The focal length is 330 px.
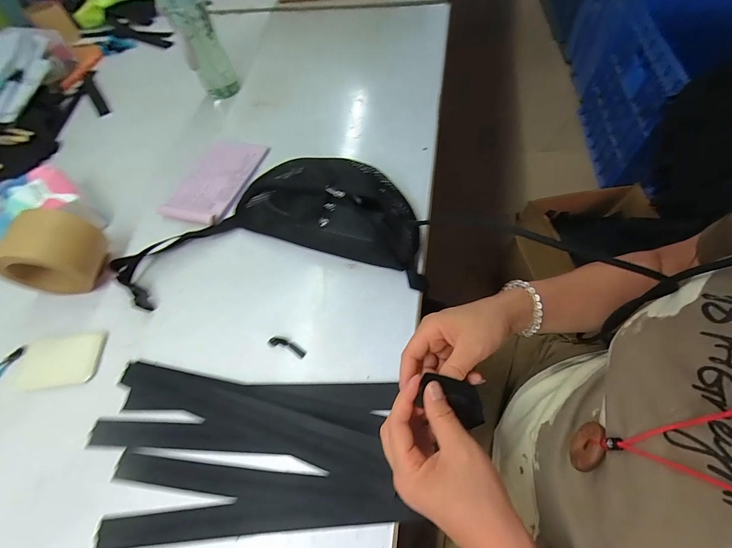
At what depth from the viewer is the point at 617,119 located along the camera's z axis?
134.1 cm

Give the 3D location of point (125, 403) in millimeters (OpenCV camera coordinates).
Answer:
(-289, 156, 395)

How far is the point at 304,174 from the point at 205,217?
0.588ft

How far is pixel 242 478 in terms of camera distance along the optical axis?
13.64 inches

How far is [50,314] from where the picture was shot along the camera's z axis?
460 millimetres

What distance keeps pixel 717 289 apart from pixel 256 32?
3.867 feet

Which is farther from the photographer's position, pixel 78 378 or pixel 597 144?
pixel 597 144

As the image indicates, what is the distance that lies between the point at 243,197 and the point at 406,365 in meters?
0.36

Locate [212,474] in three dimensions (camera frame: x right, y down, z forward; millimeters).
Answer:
(-164, 214, 351)

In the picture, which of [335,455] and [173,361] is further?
[173,361]

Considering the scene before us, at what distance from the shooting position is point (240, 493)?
340mm

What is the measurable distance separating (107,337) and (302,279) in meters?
0.27

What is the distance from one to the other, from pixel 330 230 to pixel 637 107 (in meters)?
1.53

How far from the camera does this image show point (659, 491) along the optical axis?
0.19 m

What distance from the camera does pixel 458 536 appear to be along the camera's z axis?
0.798 feet

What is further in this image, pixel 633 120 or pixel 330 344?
pixel 633 120

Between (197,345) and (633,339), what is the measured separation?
460mm

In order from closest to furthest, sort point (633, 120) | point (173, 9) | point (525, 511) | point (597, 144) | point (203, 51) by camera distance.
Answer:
point (525, 511), point (173, 9), point (203, 51), point (633, 120), point (597, 144)

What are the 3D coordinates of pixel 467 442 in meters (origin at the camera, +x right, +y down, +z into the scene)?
(0.079, 0.132, 0.257)

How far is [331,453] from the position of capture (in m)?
0.35

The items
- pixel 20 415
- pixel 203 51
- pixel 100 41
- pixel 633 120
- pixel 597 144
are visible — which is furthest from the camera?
pixel 597 144

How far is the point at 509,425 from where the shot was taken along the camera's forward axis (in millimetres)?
373

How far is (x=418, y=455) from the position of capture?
26.0 cm
